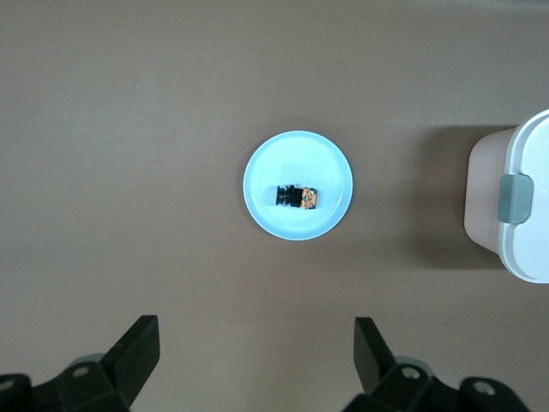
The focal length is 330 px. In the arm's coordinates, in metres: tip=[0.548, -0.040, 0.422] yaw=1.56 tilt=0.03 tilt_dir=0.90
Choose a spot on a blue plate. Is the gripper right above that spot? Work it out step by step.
Blue plate: at (298, 158)
Where the gripper would land: (265, 219)
Gap right in the picture ≈ 0.058 m
Gap up in the picture ≈ 0.105 m
Picture right, in the arm's axes = (cos(yaw), sin(yaw)) = (cos(1.56), sin(1.56)) = (0.011, 1.000)
Picture up, in the arm's axes = (-sin(yaw), cos(yaw)) = (-1.000, 0.011)
Move = gap right * picture right + gap up * picture up = 0.058 * (0.011, 1.000) + 0.105 * (-1.000, 0.011) = (-0.104, 0.059) m
Target = tip + move = (0.548, -0.040) + (-0.104, 0.059) = (0.444, 0.019) m
Length of the move = sqrt((-0.104)^2 + 0.059^2) = 0.120 m
Lined up (within 0.02 m)? 0.120 >= 0.02, so no
